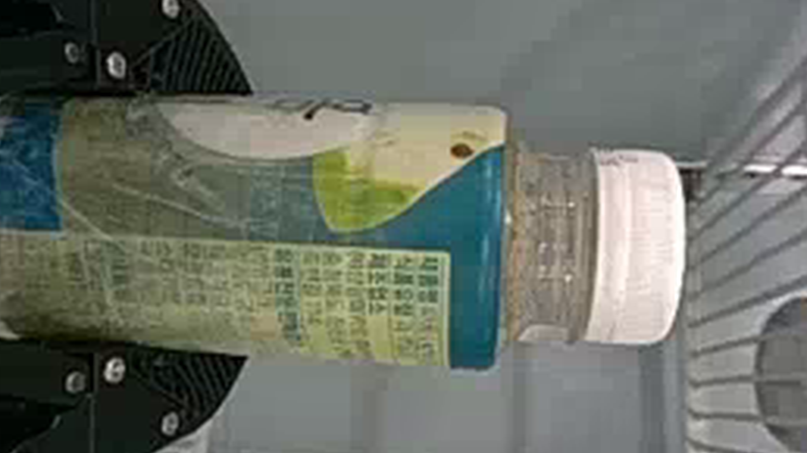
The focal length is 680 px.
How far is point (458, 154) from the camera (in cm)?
13.1
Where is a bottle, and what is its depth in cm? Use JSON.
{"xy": [254, 226], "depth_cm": 11.6}
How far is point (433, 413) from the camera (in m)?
0.414
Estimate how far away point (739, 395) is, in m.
0.391
